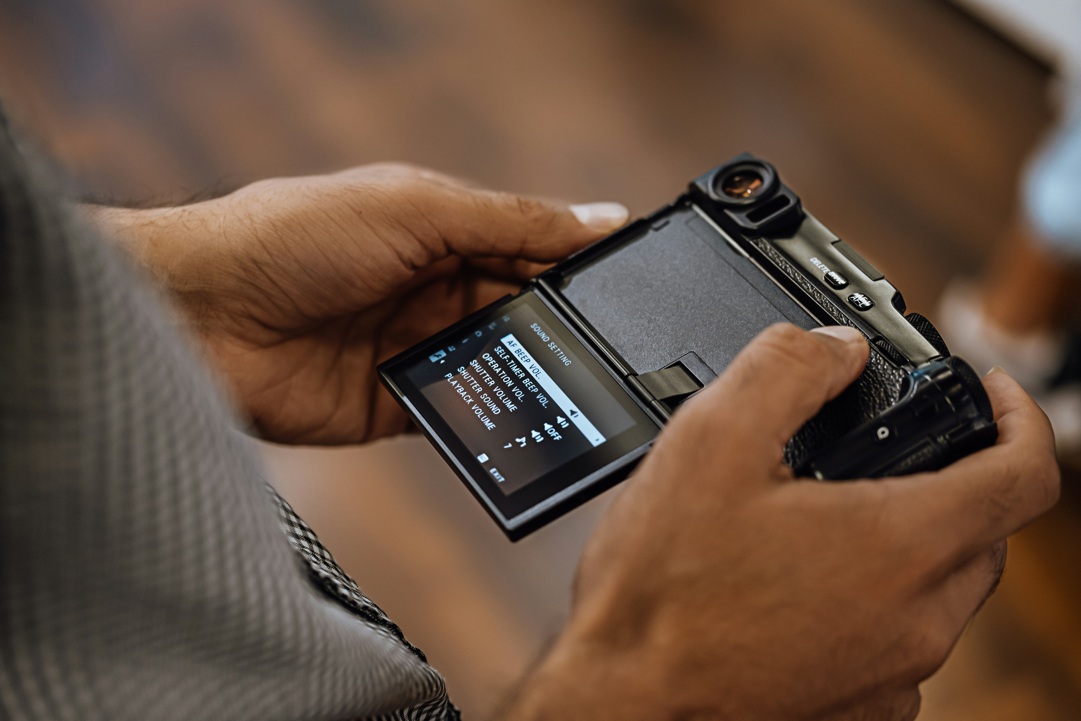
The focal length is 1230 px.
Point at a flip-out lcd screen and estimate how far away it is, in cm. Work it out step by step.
Position in the image: (520, 405)
Endpoints: (410, 356), (643, 449)
Size in pixels = sqrt((643 - 410)**2 + (449 - 356)**2) = 251 px
Actual size ~ 6.5 cm
Distance from the camera = focal length * actual size / size in pixels = 1230 * 6.5 / 251 = 31.9 cm
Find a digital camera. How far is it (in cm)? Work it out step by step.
Position in the image: (672, 339)
Endpoints: (387, 387), (932, 327)
Size in pixels = sqrt((932 - 387)**2 + (387 - 327)**2) = 548 px
Actual size ~ 14.1 cm
Distance from the camera = focal length * actual size / size in pixels = 1230 * 14.1 / 548 = 31.6 cm
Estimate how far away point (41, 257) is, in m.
0.192
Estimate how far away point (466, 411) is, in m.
0.318
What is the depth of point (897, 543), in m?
0.254
